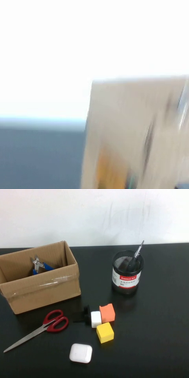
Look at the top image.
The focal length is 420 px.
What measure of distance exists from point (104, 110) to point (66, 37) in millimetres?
207

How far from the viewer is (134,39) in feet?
1.873

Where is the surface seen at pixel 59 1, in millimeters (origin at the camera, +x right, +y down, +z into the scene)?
(-44, -116, 535)

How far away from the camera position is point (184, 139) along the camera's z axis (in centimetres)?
31.5

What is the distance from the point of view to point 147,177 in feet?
1.031

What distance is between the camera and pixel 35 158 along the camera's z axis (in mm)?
542

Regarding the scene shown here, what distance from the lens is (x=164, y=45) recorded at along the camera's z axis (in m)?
0.581

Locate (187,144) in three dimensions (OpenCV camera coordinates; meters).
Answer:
(0.068, 0.038, 0.318)

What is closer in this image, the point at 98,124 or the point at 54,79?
the point at 98,124

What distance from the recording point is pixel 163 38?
0.577 meters

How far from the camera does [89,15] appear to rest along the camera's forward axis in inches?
21.58

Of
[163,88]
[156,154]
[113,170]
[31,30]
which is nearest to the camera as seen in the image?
[156,154]

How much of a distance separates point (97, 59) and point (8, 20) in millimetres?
129

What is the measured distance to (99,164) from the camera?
385mm

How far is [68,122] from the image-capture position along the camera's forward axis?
613mm

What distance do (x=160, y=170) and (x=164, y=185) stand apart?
0.016m

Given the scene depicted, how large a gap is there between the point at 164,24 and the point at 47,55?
157 millimetres

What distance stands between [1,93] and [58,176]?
15.0cm

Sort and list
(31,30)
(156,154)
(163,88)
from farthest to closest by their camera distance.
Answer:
1. (31,30)
2. (163,88)
3. (156,154)

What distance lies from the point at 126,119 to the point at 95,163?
2.86 inches

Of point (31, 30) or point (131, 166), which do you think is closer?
point (131, 166)

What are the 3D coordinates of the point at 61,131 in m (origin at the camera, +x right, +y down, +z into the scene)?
(-0.048, 0.055, 0.620)
